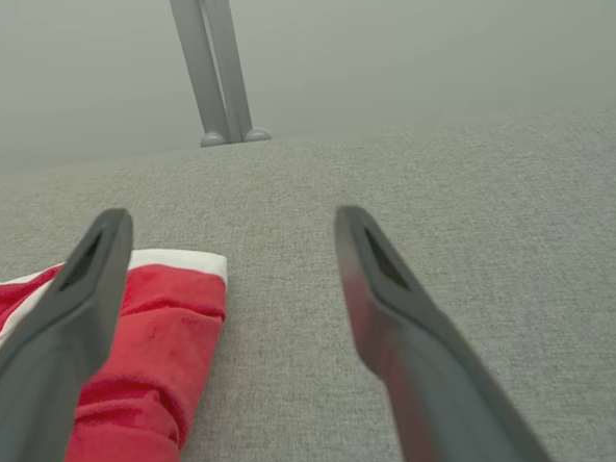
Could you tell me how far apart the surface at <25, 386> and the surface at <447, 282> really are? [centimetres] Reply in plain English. The actual distance between the surface at <25, 386> and the surface at <447, 282> is close to 23.3 cm.
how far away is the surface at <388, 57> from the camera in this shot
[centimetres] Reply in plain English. From the viewpoint of this photo, the surface at <388, 57> is 68.0 cm away.
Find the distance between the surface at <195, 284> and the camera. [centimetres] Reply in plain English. The estimated depth of the surface at <195, 284> from the camera is 23.3 cm.
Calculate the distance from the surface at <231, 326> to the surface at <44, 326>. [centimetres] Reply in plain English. Taking depth into account, the surface at <231, 326> and the surface at <44, 326> are 18.9 cm apart.
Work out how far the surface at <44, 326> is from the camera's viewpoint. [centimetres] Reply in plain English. The range from the camera to the surface at <44, 326> is 7.4 cm.
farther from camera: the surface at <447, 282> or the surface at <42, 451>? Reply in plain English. Of the surface at <447, 282> and the surface at <42, 451>, the more remote from the camera is the surface at <447, 282>.
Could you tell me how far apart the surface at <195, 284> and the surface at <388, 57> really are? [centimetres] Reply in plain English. The surface at <195, 284> and the surface at <388, 57> sit about 53.6 cm from each other.
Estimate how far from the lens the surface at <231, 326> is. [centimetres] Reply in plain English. The camera is separated from the surface at <231, 326> by 26.0 cm.
